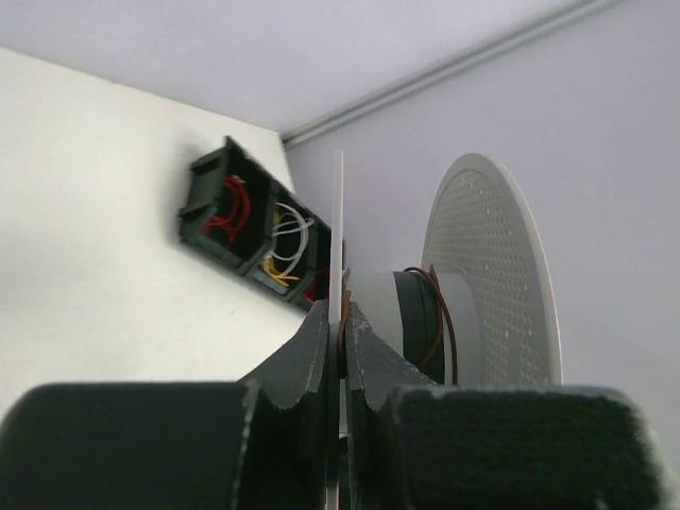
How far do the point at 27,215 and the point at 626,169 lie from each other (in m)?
0.850

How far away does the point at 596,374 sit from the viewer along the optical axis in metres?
0.738

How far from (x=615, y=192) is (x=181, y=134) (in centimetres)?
72.4

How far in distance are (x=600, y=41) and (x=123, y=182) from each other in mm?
780

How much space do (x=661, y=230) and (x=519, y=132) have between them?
0.933 ft

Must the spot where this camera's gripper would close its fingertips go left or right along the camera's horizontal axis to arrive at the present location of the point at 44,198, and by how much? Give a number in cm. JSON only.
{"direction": "left", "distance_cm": 32.5}

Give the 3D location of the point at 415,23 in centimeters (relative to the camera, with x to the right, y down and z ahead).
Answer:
(11.4, -37.0, 64.3)

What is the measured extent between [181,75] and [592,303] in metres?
0.771

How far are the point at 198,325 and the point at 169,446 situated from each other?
603mm

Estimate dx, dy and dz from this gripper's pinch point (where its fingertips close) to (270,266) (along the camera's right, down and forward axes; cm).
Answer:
(-12.3, -0.9, 57.4)

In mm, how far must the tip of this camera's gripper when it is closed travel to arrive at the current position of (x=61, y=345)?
413

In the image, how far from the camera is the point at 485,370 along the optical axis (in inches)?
7.19

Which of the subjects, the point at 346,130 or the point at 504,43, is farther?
the point at 346,130

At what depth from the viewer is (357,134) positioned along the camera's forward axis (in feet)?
2.930

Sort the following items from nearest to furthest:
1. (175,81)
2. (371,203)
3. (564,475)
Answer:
(564,475) < (175,81) < (371,203)

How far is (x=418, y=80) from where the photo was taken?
81.2 cm

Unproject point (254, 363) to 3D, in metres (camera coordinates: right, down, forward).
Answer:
(-0.144, 0.167, 0.679)

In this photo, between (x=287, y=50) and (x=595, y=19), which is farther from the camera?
(x=595, y=19)

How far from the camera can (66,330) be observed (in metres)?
0.440

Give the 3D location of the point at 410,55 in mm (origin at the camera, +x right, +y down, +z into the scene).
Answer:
(122, -368, 741)

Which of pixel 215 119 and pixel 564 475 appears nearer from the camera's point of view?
pixel 564 475

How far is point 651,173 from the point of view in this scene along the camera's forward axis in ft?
2.207

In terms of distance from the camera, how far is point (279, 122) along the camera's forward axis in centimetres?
87.0

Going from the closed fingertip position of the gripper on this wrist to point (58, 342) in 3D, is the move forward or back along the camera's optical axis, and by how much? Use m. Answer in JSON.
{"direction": "forward", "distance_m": 0.281}

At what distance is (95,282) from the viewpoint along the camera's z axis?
48.0 cm

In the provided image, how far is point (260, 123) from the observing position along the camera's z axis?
2.779 ft

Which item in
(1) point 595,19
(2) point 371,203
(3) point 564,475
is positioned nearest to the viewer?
(3) point 564,475
